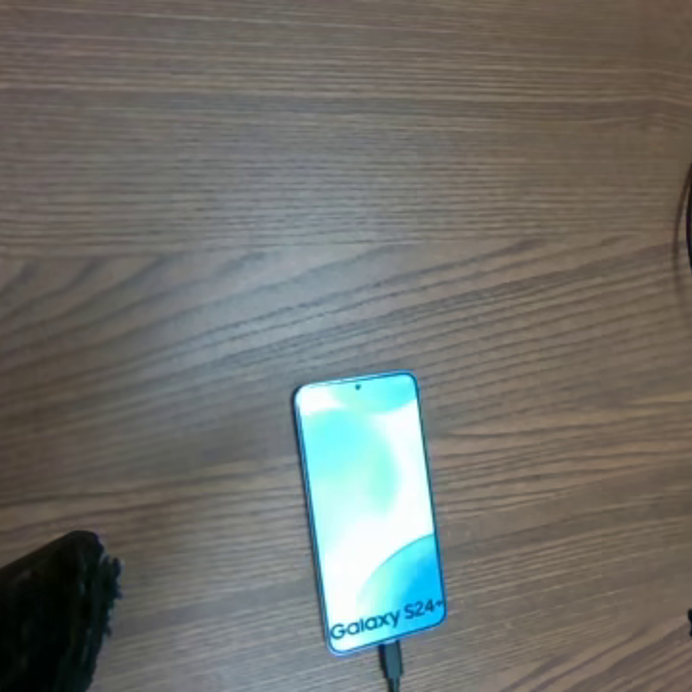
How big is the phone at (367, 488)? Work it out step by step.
Real size ≈ 15.5 cm
Opposite edges: (353, 379), (388, 638)
Size in pixels = sqrt((388 - 353)^2 + (638 - 379)^2) = 261 px
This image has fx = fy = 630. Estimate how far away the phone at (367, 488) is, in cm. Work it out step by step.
Distance from the camera = focal length * real size / size in pixels = 630 * 15.5 / 261 = 37.4 cm
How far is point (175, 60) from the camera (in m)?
0.348
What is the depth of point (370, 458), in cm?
37.0
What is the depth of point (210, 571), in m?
0.345
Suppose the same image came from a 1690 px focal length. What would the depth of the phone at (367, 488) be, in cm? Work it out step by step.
Distance from the camera = focal length * real size / size in pixels = 1690 * 15.5 / 261 = 100.4 cm
